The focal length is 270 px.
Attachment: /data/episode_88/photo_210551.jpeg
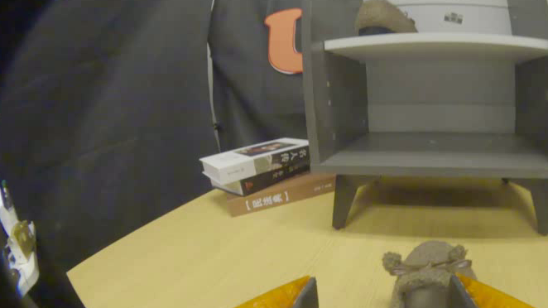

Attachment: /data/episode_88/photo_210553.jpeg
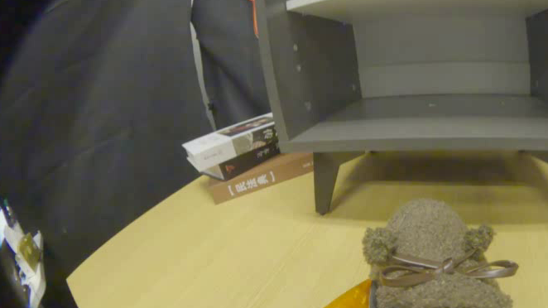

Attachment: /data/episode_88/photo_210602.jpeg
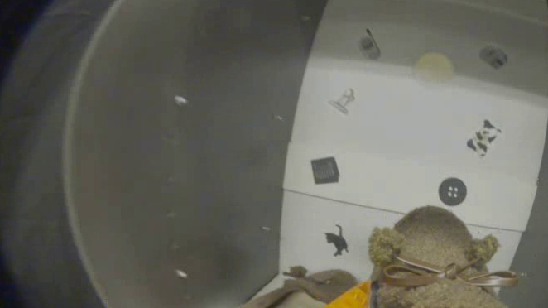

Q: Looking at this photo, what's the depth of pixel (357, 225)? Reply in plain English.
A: From the lens, pixel (357, 225) is about 33.2 cm away.
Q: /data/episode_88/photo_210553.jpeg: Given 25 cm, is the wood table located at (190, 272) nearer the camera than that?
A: no
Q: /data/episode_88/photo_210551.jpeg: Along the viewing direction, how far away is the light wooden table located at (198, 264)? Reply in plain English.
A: In camera coordinates, the light wooden table located at (198, 264) has a depth of 38.5 cm.
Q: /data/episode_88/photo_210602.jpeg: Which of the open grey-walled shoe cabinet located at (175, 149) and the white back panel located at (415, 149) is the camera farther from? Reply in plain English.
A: As for the open grey-walled shoe cabinet located at (175, 149) and the white back panel located at (415, 149), the farther away is the white back panel.
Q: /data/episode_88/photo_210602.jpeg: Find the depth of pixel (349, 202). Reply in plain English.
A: The distance between the camera and pixel (349, 202) comes out to 33.7 cm.
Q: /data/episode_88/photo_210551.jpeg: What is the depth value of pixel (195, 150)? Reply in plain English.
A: The depth of pixel (195, 150) is 106.0 cm.
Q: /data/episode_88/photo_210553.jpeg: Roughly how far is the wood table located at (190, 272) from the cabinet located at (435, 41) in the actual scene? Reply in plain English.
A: A straight line from the wood table located at (190, 272) to the cabinet located at (435, 41) would be 57.5 cm long.
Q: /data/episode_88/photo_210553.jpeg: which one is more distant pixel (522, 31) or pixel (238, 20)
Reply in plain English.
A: Of pixel (522, 31) and pixel (238, 20), the one with the larger depth is pixel (238, 20).
